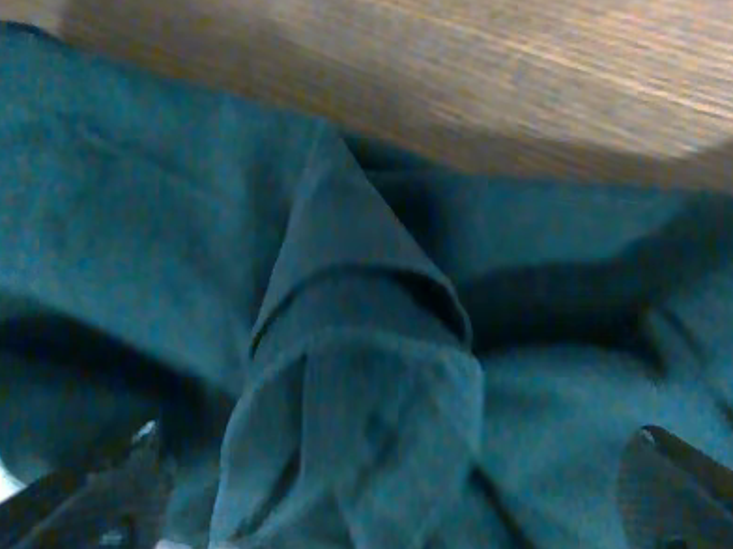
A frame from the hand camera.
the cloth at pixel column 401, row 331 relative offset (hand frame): 0.2 centimeters to the right / 0.2 centimeters up / 3.2 centimeters forward
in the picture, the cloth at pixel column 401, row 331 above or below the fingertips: above
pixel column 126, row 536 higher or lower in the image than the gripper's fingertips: lower
